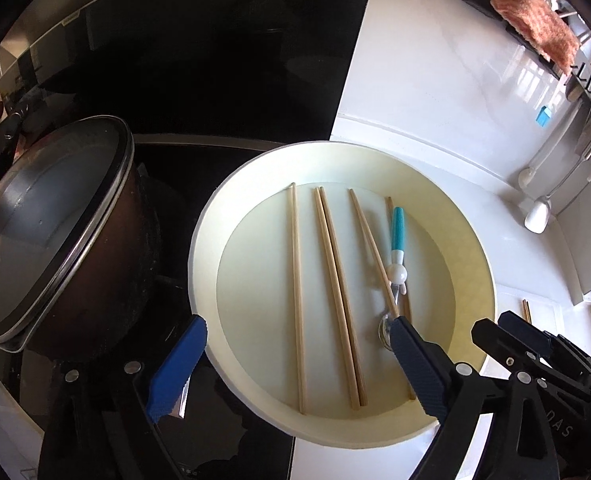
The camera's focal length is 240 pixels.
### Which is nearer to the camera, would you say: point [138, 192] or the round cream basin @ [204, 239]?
I'd say point [138, 192].

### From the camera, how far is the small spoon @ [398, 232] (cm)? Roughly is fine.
Roughly 25 cm.

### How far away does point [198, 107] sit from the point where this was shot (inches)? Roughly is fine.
Around 12 in.

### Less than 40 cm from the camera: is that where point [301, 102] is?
Yes

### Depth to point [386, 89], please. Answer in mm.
Close to 321 mm.

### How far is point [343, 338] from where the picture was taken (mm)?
It's roughly 198 mm from the lens.

